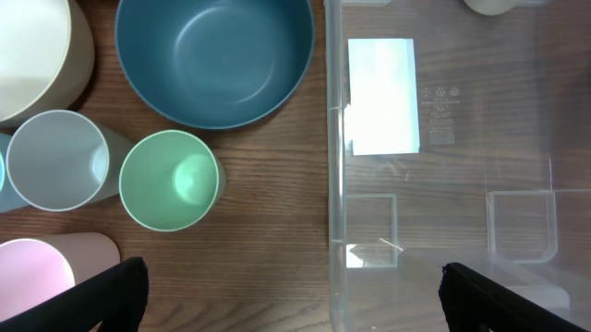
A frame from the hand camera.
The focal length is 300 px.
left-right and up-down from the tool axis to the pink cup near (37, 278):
233 millimetres left, then 135 millimetres down
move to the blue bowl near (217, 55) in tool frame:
84 millimetres left, then 39 millimetres up, then 263 millimetres forward
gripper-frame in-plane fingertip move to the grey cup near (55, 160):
215 millimetres left, then 39 millimetres down
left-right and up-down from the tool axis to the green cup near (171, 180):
126 millimetres left, then 72 millimetres down
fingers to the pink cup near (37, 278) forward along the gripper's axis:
124 millimetres
